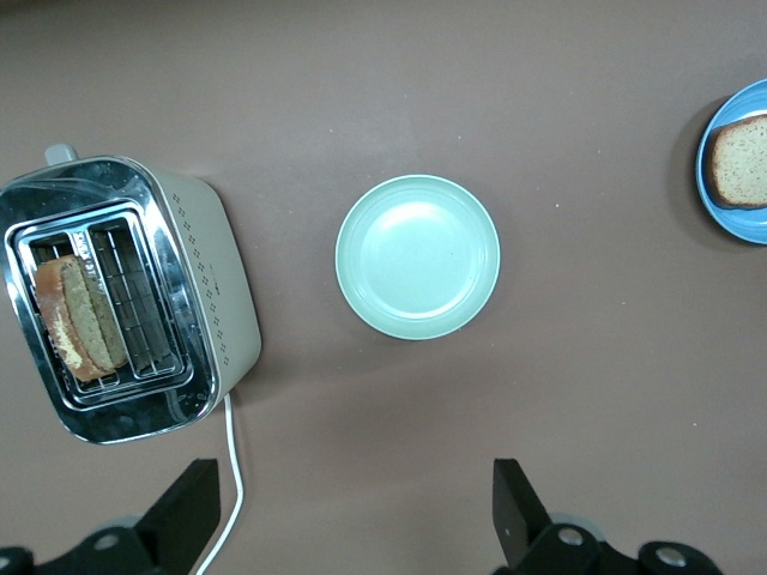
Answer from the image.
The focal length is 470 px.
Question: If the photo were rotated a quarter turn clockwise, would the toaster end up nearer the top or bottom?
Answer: Top.

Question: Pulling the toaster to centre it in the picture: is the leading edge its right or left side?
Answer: Right.

